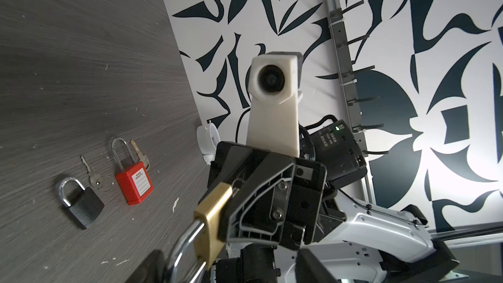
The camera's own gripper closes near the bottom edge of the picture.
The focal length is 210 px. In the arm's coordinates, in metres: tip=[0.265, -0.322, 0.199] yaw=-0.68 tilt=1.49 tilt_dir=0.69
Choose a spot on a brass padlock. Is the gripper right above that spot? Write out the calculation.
Brass padlock: at (212, 220)
Spot straight below the gripper: (194, 270)
Gap right in the image ≈ -0.012 m (measured in the arm's xy plane; from this camera angle, the point appears right of the landing spot)
Gap up in the image ≈ 0.013 m
Image right, in the arm's axes = (cos(yaw), sin(yaw)) = (cos(-0.68), sin(-0.68)) = (0.778, -0.629)
Image up, in the arm's axes = (-sin(yaw), cos(yaw)) = (0.629, 0.778)
Move = gap right × image right + gap up × image up = -0.012 × (0.778, -0.629) + 0.013 × (0.629, 0.778) = (-0.001, 0.018) m
Goal = tip + move = (0.265, -0.322) + (-0.001, 0.018) = (0.264, -0.304) m
Distance to move = √((-0.001)² + 0.018²) = 0.018 m
Lined up (within 0.02 m)? 0.018 < 0.02, so yes
